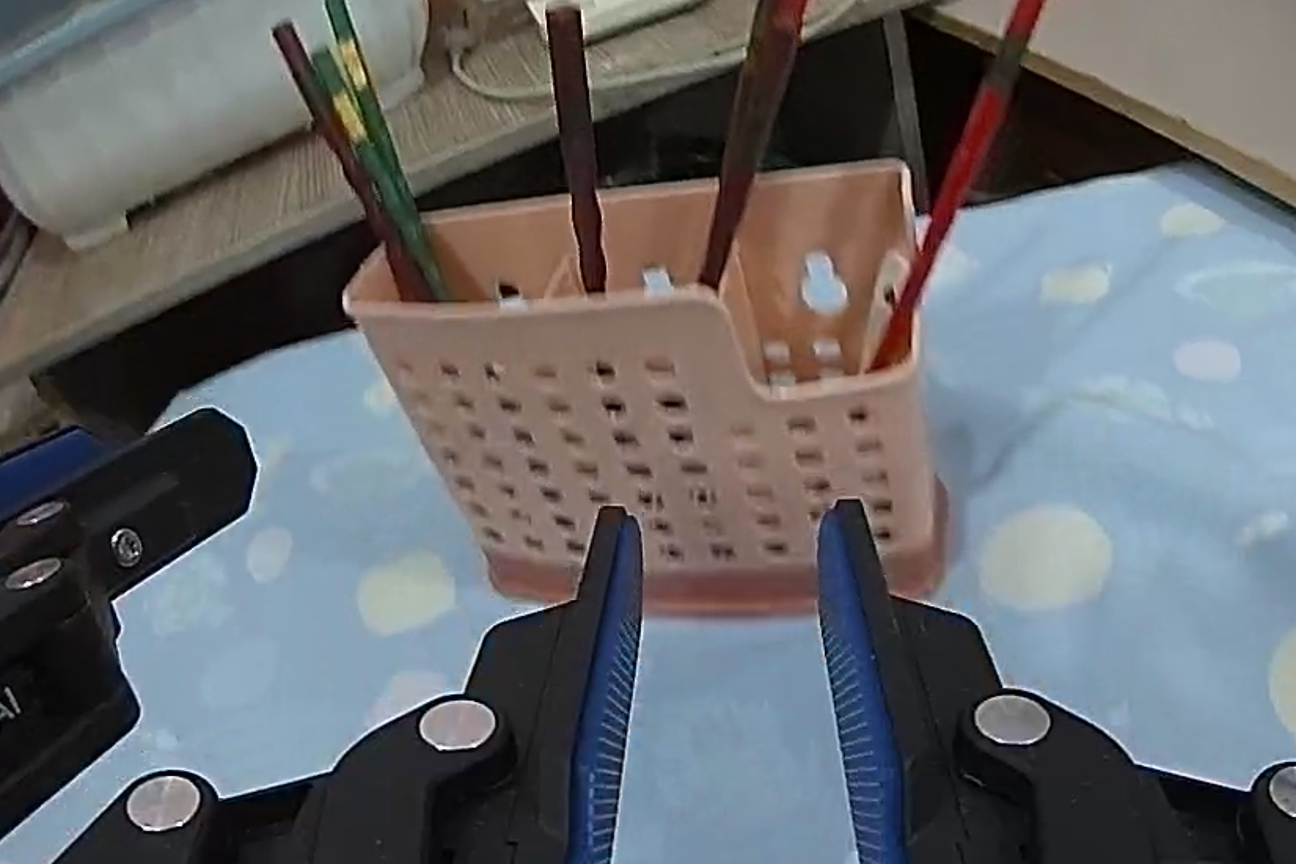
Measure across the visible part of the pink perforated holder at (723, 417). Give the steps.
Physical size ≈ 16.0 cm
Edge pixels: (621, 188), (666, 610)
Apparent size = √((666 - 621)² + (610 - 188)²) = 424 px
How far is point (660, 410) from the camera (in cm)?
30.2
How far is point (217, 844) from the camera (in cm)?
6.2
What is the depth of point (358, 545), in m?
0.427
